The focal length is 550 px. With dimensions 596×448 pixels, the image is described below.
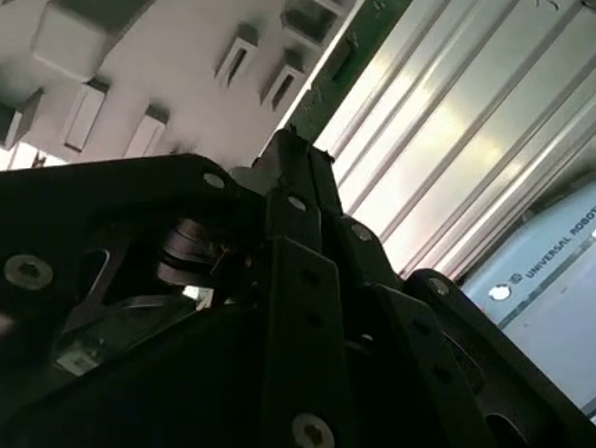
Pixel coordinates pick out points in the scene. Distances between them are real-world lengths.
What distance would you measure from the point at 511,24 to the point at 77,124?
1.029 ft

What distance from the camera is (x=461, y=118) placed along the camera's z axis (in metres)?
0.42

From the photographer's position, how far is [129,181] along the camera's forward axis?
0.10 meters

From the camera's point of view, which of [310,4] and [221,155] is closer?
[310,4]

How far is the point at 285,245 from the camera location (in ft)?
0.33

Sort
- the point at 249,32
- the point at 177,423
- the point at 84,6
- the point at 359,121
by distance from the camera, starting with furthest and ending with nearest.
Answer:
1. the point at 359,121
2. the point at 249,32
3. the point at 84,6
4. the point at 177,423

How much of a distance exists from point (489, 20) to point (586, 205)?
6.22 inches

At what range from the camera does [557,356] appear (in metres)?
0.52

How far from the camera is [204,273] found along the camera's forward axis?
11.4 cm

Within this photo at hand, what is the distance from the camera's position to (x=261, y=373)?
0.07 m

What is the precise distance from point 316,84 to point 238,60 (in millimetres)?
205

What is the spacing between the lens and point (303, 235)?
0.12 metres

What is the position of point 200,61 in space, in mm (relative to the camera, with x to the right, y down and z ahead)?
(-68, -113, 376)

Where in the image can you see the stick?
(381, 0)

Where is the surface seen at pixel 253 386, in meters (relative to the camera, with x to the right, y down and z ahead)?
(-0.006, 0.021, 0.074)

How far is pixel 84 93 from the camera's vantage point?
37.3 cm

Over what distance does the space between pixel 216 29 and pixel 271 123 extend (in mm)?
79

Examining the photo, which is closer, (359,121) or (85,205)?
(85,205)
